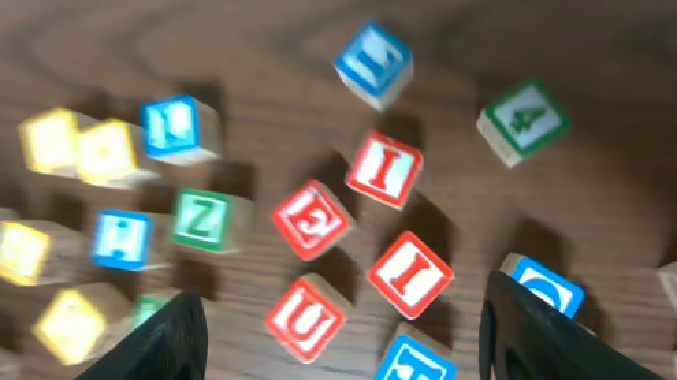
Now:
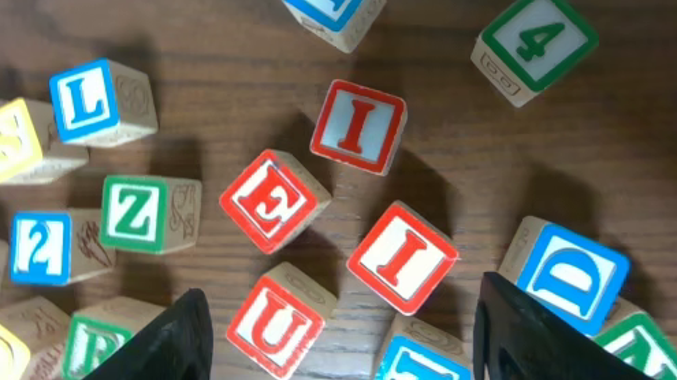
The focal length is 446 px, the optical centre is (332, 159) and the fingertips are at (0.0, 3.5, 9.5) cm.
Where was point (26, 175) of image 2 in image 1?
[113, 181]
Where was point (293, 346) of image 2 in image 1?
[318, 336]
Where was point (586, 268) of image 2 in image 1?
[550, 295]
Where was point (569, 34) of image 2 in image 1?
[549, 116]
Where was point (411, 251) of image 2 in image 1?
[418, 269]
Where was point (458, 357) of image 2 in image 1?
[448, 356]
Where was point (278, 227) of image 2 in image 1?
[315, 241]
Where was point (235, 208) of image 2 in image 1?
[283, 223]
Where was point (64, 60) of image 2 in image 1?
[149, 92]
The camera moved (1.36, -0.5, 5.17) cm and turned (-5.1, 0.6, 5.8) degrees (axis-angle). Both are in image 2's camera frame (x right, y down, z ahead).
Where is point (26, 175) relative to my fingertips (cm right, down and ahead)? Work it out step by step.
In image 1: (113, 181)
Lens distortion: small
Corrected for the turn = (113, 181) rotated by (5.1, -0.6, -5.8) degrees = (109, 164)
Parallax in x = 109 - 26 = 83 px
Pixels from centre = 109 - 332 = -223 px
Depth = (focal length × move right - pixels from centre × move ahead) / parallax = (446 × 1.36 - (-223) × 5.17) / 83 = (606.56 - (-1152.91)) / 83 = 1759.47 / 83 = 21.2 cm
Right of the camera ≈ -14.7 cm
Down from the camera ≈ 0.8 cm
Offset = (right, down, depth) - fingertips = (-14.7, 0.8, 21.2) - (0.0, 3.5, 9.5) = (-14.7, -2.7, 11.7) cm
Between the fingers? no
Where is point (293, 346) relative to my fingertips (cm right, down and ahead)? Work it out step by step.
In image 1: (318, 336)
Lens distortion: small
Corrected for the turn = (318, 336) rotated by (5.1, -0.6, -5.8) degrees = (329, 292)
Parallax in y = 292 - 346 = -54 px
Pixels from centre = 292 - 159 = 133 px
Depth = (focal length × move down - pixels from centre × move ahead) / parallax = (446 × (-0.5) - 133 × 5.17) / (-54) = (-223 - 687.61) / (-54) = -910.61 / (-54) = 16.9 cm
Right of the camera = (x - centre x) × depth / focal length = (293 - 332) × 16.9 / 446 = -1.5 cm
Down from the camera = (y - centre y) × depth / focal length = (346 - 159) × 16.9 / 446 = 7.1 cm
Offset = (right, down, depth) - fingertips = (-1.5, 7.1, 16.9) - (0.0, 3.5, 9.5) = (-1.5, 3.6, 7.4) cm
Between the fingers? no
